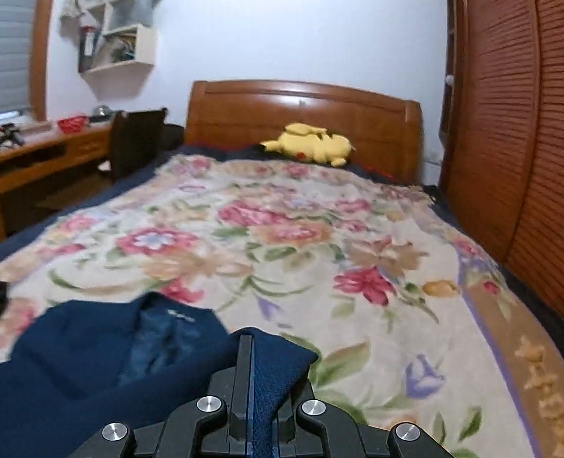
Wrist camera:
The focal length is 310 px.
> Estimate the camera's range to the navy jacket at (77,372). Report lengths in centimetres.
29.3cm
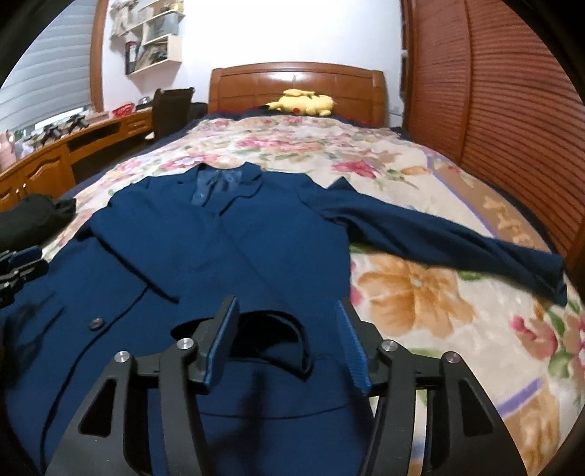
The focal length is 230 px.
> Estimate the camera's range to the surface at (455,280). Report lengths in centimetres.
23.0cm
